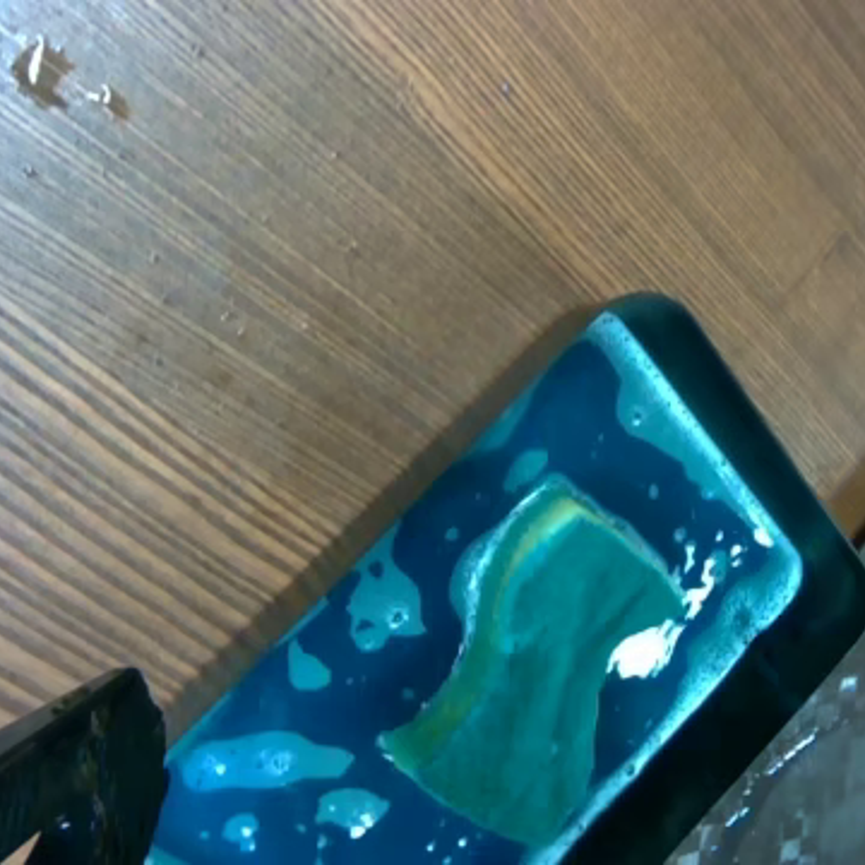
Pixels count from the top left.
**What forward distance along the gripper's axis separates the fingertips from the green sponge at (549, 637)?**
roughly 14.1 cm

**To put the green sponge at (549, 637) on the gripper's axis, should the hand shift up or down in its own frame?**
down

